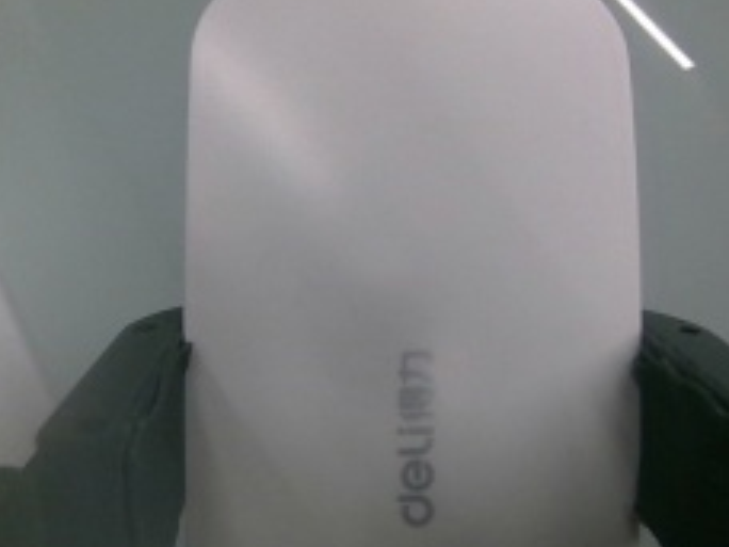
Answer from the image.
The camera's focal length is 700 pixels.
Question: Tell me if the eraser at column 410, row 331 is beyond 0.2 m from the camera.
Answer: no

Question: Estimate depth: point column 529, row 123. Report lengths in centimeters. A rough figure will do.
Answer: 9 cm

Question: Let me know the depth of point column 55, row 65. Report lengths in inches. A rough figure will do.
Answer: 7 in

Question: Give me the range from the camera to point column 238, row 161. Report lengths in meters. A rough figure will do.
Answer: 0.09 m

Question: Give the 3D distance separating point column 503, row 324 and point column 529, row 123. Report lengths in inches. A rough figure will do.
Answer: 1 in

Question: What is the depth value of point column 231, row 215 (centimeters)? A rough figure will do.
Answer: 9 cm

